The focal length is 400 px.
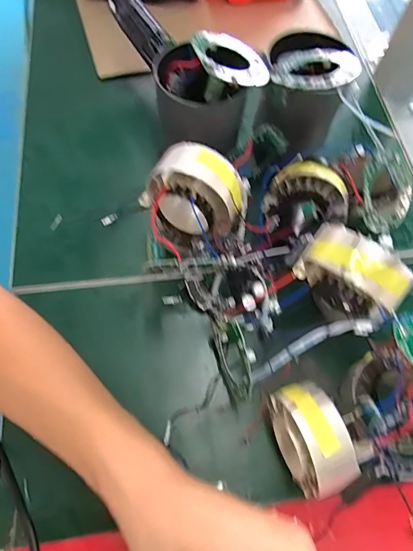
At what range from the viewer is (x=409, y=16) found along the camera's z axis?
41.3cm

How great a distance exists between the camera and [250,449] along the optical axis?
11.26 inches

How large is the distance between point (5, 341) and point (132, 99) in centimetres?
31.7

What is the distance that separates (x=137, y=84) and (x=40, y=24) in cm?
14.4

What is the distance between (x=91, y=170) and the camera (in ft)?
1.332

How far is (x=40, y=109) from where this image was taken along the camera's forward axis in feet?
1.389

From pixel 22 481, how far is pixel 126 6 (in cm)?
41.8

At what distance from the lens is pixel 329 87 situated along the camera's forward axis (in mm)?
290

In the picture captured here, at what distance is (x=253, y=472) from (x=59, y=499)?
5.30 inches

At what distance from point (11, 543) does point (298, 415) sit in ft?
0.666

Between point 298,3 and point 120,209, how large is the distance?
0.415 meters

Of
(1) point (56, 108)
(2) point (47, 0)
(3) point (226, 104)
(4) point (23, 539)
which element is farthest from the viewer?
(2) point (47, 0)

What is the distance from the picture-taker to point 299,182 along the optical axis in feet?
1.050

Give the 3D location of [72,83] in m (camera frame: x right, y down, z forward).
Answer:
(-0.146, -0.210, 0.437)

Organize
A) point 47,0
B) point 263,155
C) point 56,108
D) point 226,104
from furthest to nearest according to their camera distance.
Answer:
point 47,0
point 56,108
point 263,155
point 226,104

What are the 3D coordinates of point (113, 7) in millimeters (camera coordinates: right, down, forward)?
(-90, -262, 390)

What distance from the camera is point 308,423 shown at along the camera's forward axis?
24.2 cm

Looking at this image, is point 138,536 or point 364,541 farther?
point 364,541

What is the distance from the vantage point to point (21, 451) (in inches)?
11.10

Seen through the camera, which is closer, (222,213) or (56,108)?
(222,213)

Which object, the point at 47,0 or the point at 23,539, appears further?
the point at 47,0

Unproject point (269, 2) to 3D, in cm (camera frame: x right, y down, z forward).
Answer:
(8.6, -36.9, 54.0)

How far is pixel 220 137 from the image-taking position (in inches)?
13.34
